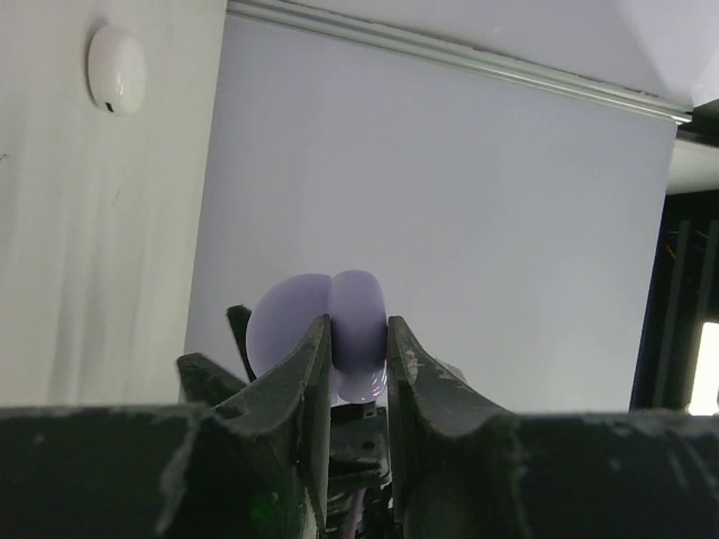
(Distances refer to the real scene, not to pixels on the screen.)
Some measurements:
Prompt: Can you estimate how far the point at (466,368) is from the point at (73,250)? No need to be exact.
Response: Approximately 712 millimetres.

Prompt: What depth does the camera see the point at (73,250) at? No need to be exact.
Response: Approximately 248 millimetres.

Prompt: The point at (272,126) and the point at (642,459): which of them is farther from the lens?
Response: The point at (272,126), by depth.

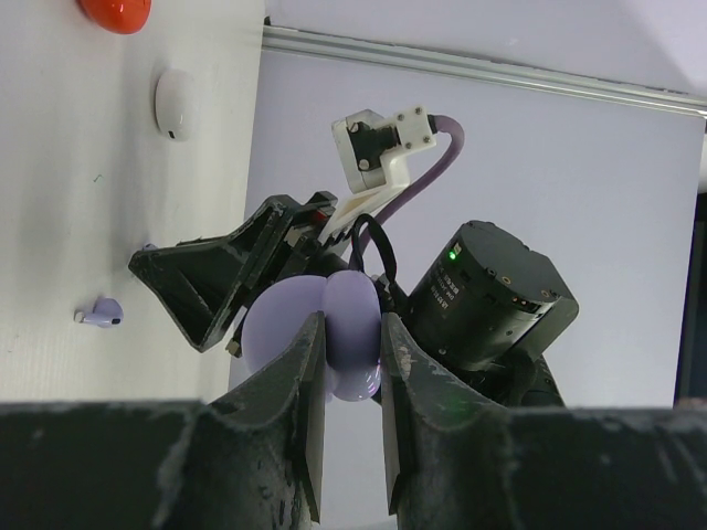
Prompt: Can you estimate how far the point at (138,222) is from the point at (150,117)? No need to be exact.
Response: Approximately 70 millimetres.

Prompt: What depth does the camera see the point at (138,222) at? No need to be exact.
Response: Approximately 280 millimetres.

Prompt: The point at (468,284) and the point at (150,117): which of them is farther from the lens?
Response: The point at (150,117), by depth.

